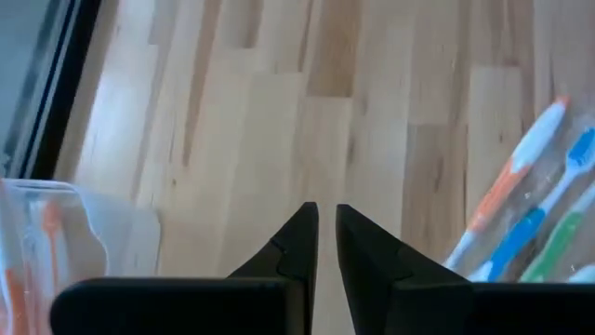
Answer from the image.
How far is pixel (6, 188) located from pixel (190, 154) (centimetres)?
Somewhere around 12.1 centimetres.
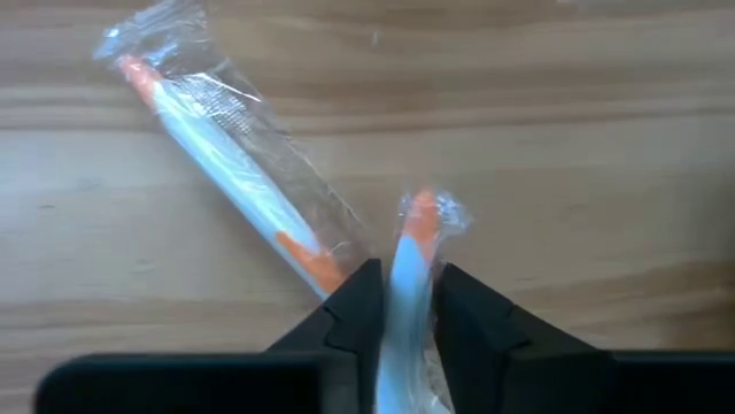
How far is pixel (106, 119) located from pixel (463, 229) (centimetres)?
Somewhere around 11.1 centimetres.
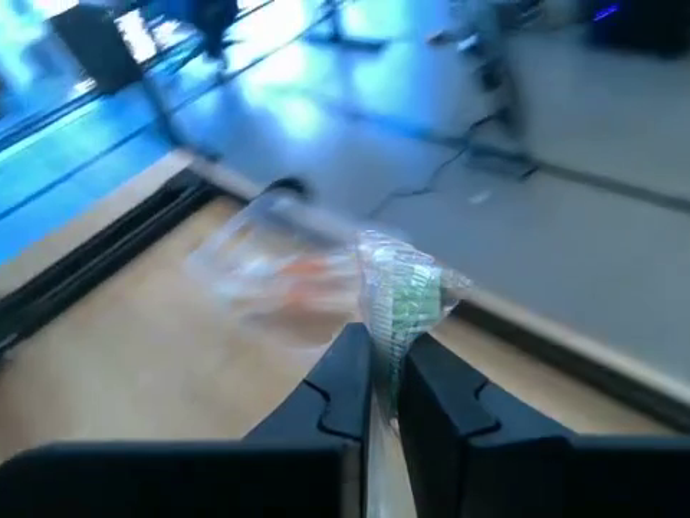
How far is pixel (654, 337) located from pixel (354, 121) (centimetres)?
Somewhere around 167.8 centimetres.
